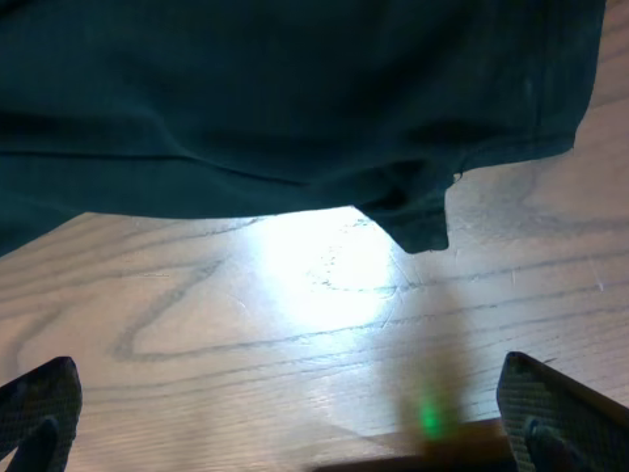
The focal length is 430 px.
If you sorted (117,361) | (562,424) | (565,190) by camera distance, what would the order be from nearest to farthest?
(562,424), (565,190), (117,361)

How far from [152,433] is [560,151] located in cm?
31.4

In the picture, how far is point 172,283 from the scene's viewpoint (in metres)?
0.232

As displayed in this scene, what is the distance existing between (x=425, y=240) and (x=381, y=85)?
0.074 m

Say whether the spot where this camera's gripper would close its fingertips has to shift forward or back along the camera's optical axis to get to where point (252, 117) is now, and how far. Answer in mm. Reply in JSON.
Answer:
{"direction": "forward", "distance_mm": 76}

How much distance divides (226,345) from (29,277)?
122mm

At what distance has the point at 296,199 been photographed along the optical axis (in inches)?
7.38

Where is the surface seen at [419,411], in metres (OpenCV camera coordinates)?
(0.066, 0.110, 0.273)

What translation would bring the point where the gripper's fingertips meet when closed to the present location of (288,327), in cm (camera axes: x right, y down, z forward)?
(-0.8, 1.8, 14.9)

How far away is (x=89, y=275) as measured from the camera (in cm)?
23.3

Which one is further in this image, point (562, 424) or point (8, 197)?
point (8, 197)

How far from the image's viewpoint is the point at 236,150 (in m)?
0.173

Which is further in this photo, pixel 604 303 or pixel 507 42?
pixel 604 303

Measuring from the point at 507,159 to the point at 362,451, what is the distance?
224mm

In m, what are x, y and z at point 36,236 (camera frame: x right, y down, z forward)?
(-0.147, 0.000, 0.214)

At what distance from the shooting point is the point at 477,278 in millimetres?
217

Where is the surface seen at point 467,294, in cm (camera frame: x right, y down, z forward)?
(7.7, 3.0, 22.3)

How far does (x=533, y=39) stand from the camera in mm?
157

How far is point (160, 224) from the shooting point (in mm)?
212

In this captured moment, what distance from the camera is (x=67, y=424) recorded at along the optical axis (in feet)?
0.290

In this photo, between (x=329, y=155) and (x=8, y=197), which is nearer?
(x=329, y=155)

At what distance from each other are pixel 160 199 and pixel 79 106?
2.01 inches

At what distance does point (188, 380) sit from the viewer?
27.5cm

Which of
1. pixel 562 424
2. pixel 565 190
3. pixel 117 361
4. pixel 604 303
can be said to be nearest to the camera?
pixel 562 424

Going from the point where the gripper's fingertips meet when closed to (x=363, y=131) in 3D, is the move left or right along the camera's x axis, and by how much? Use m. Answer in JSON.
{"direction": "right", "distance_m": 0.026}

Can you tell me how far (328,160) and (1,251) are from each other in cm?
18.4

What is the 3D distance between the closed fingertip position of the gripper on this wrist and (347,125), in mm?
110
